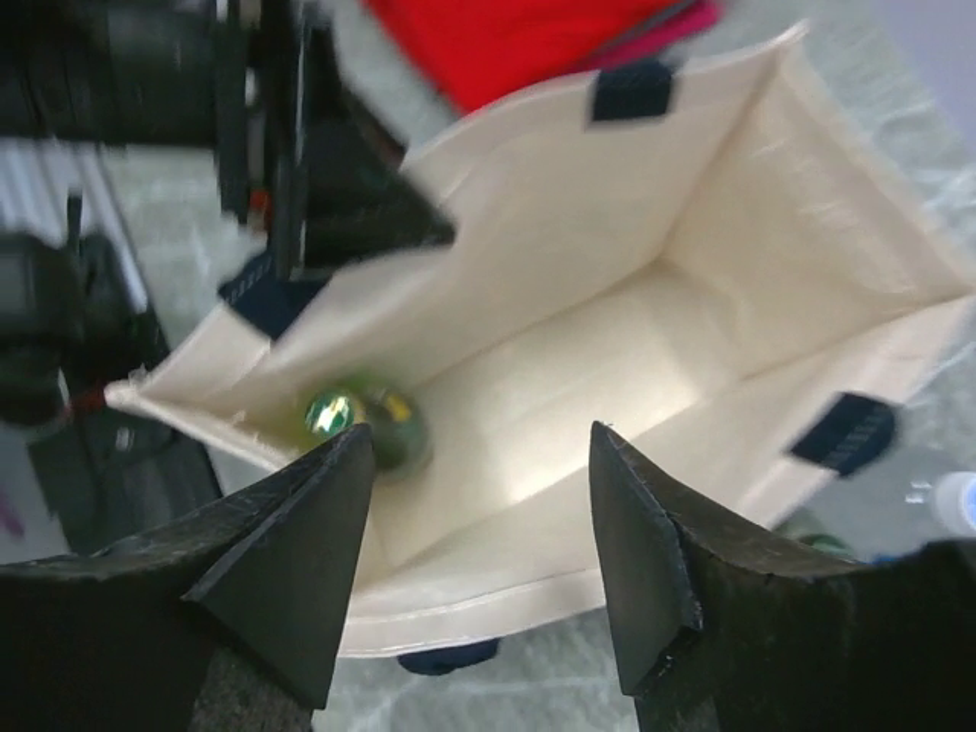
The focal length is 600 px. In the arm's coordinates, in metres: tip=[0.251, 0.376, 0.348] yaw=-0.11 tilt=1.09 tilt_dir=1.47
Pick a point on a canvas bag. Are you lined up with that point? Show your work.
Canvas bag: pixel (687, 275)
Spot straight below the gripper: (500, 473)
Error right in the picture ≈ 0.152 m
Error up in the picture ≈ 0.159 m
Picture right, in the arm's axes = (cos(yaw), sin(yaw)) = (cos(-0.11), sin(-0.11)) = (0.994, -0.110)
Picture up, in the arm's axes = (-sin(yaw), cos(yaw)) = (0.110, 0.994)
Move = error right * picture right + error up * picture up = 0.152 * (0.994, -0.110) + 0.159 * (0.110, 0.994) = (0.169, 0.141) m
New position = tip + move = (0.251, 0.376) + (0.169, 0.141) = (0.420, 0.517) m
Distance to move = sqrt(0.169^2 + 0.141^2) = 0.220 m
Lined up (within 0.02 m)? 0.220 >= 0.02, so no
